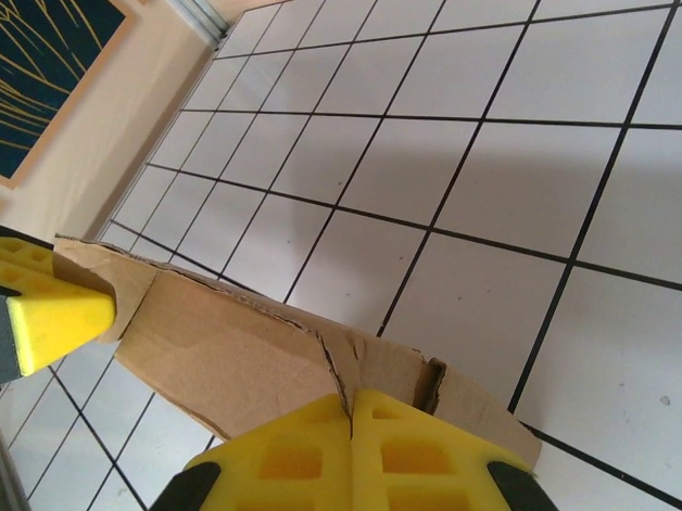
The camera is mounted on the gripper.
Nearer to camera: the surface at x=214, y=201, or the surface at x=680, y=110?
It's the surface at x=680, y=110.
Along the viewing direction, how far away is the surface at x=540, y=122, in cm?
Approximately 31.0 cm.
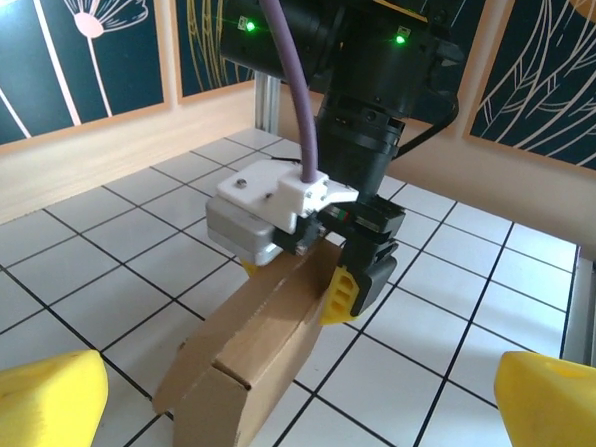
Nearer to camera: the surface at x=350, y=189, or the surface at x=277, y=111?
It's the surface at x=350, y=189.
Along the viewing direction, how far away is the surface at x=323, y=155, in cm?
Approximately 25.2 cm.
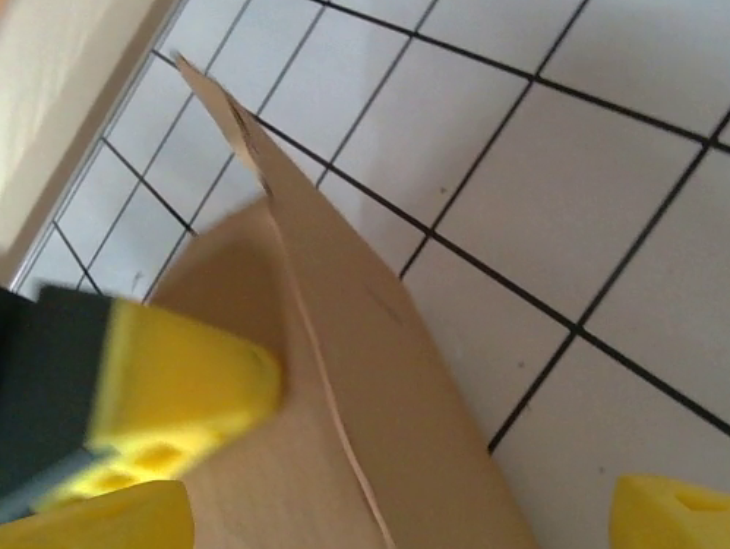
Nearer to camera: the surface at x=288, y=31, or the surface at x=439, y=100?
It's the surface at x=439, y=100.
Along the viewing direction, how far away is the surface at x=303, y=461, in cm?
Approximately 12.1 cm.
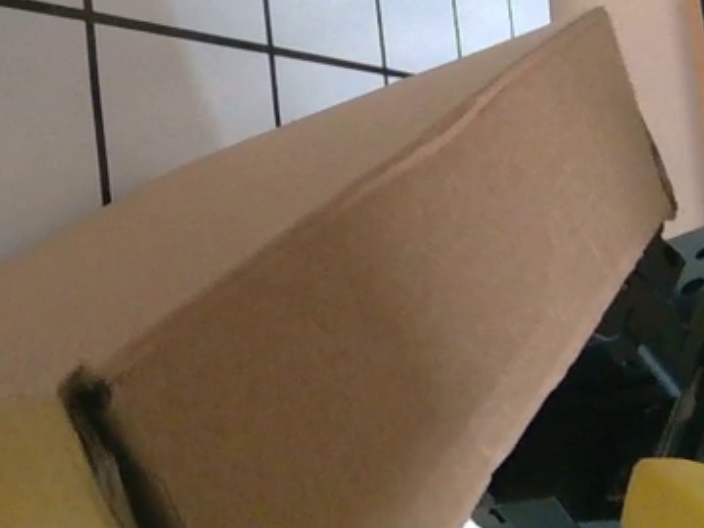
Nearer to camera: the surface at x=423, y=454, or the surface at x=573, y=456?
It's the surface at x=423, y=454.
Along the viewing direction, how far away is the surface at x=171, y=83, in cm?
Approximately 28.1 cm.
